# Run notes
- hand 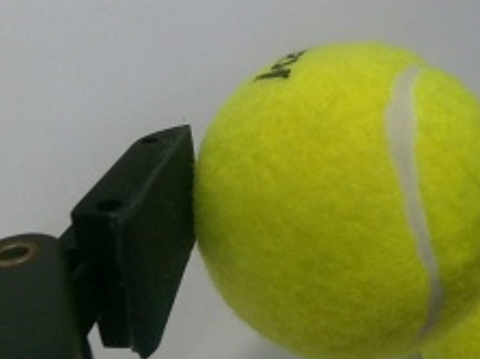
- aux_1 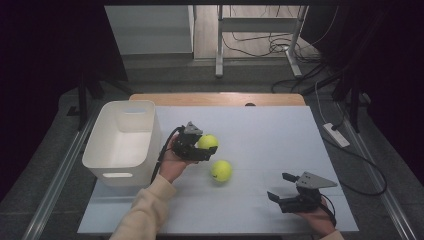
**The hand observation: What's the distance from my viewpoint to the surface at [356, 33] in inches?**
10.7 inches

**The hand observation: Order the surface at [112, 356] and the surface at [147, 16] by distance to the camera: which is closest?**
The surface at [112, 356]

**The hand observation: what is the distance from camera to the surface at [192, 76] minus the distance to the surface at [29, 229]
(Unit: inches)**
1.7 inches

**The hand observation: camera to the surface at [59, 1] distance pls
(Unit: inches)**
11.2 inches

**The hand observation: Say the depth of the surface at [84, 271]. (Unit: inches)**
3.1 inches

